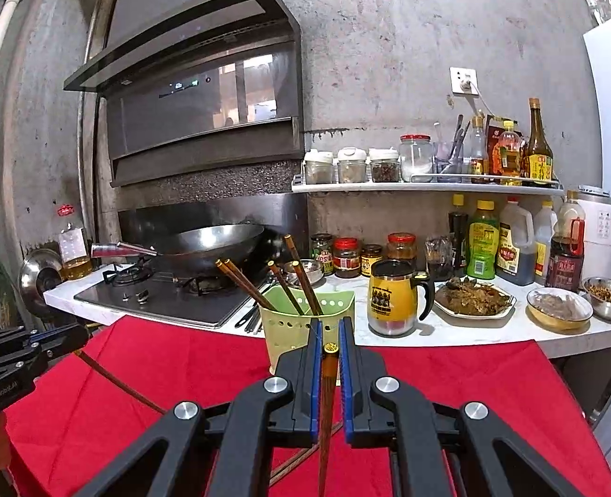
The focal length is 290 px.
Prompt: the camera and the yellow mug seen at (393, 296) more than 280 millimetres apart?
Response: yes

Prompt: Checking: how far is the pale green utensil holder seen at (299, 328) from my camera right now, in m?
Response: 0.405

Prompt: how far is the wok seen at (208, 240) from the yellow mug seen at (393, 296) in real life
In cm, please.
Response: 67.6

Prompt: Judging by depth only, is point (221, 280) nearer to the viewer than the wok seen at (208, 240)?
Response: yes

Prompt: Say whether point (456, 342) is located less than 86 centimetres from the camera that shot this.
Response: yes

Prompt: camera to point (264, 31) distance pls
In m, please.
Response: 0.695

